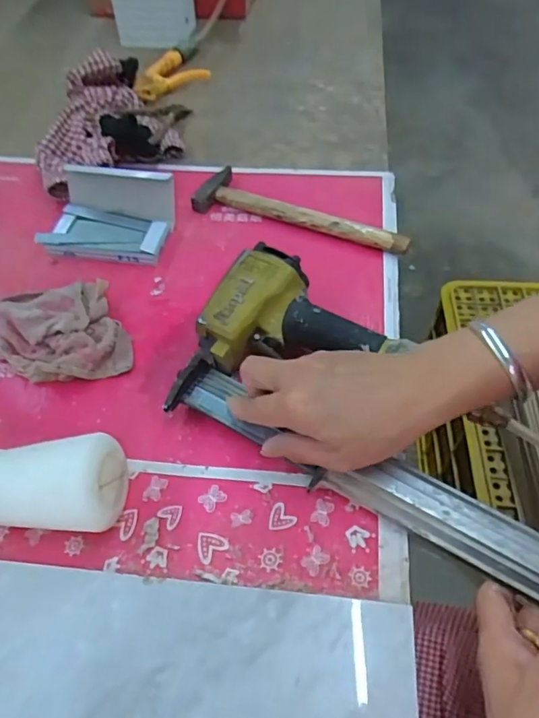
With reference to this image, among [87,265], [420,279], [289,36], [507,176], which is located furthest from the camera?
[507,176]

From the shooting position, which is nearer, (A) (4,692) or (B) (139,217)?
(A) (4,692)

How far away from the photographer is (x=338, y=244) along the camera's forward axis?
1.864 ft

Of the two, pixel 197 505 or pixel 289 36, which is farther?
pixel 289 36

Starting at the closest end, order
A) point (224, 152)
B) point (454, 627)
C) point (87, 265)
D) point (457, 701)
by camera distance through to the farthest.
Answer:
point (457, 701), point (454, 627), point (87, 265), point (224, 152)

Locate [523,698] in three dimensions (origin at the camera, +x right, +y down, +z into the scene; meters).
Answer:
(0.120, 0.160, 0.252)

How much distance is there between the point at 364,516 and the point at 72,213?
45.7cm

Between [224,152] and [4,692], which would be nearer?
[4,692]

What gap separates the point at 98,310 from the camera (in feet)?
1.651

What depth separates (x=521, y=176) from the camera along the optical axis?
184.5 centimetres

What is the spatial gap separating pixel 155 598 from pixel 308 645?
0.327 feet

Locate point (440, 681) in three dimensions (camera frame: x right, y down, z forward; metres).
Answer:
(0.118, 0.223, 0.370)

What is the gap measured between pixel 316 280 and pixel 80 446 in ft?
0.924

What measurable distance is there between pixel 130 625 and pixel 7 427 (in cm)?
20.8

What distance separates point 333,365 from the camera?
35.5 cm

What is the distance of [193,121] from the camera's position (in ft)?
2.465

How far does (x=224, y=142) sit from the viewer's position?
2.332ft

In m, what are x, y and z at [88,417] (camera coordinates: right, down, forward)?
(-0.152, 0.049, 0.448)

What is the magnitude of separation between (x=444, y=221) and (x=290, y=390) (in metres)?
1.483

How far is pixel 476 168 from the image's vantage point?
1.863m

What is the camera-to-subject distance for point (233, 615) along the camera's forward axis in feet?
1.092

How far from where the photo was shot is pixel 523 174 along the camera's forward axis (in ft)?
6.080

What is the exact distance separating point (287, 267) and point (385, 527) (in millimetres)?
224
